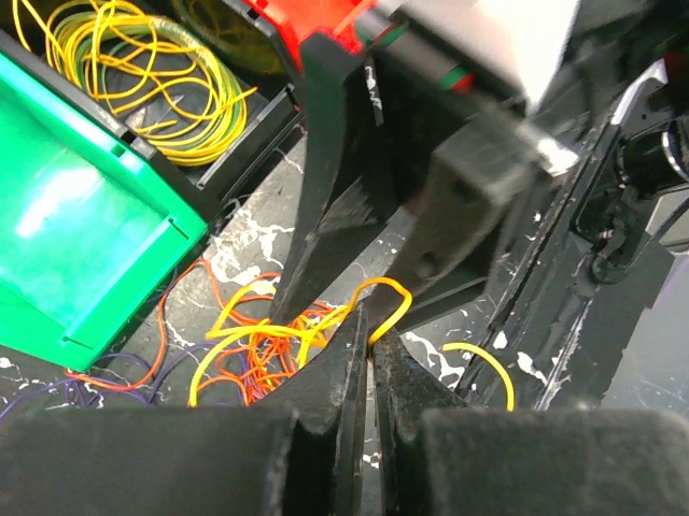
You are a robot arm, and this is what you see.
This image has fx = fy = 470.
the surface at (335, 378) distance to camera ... 8.9 cm
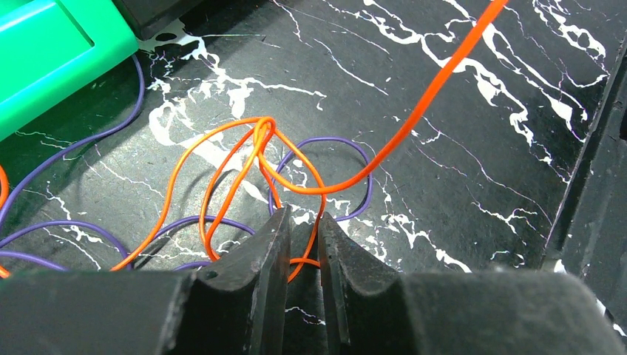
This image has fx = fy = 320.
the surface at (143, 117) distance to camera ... 15.0 cm
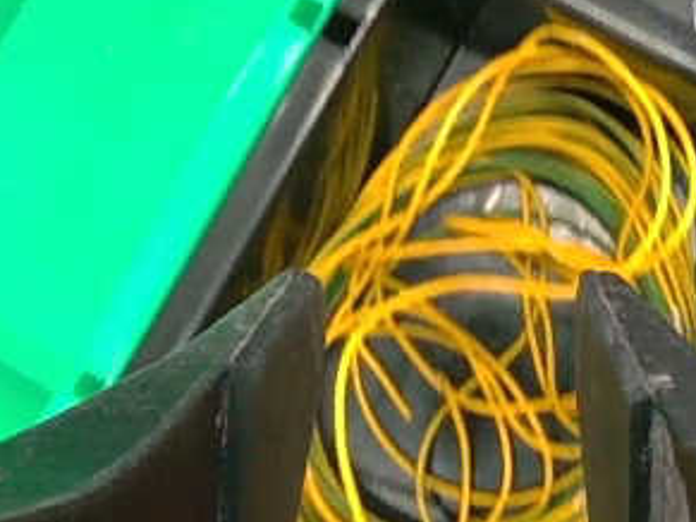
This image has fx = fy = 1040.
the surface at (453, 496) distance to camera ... 27.5 cm
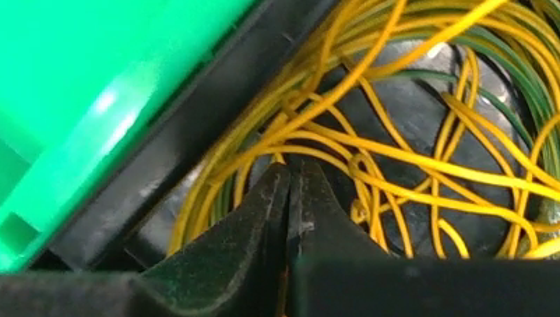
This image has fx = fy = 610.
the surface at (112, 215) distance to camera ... 11.1 cm
